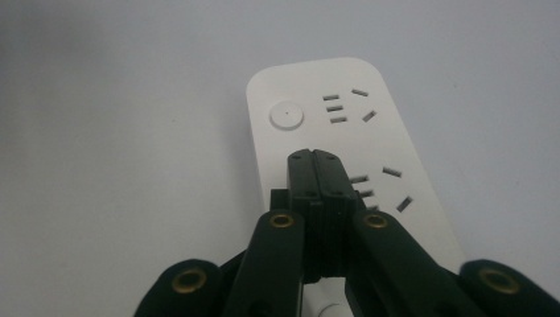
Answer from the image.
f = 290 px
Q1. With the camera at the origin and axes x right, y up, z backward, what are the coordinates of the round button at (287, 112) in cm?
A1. (0.3, 2.0, -12.9)

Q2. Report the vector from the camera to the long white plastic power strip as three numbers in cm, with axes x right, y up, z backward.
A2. (1.9, 2.5, -13.3)

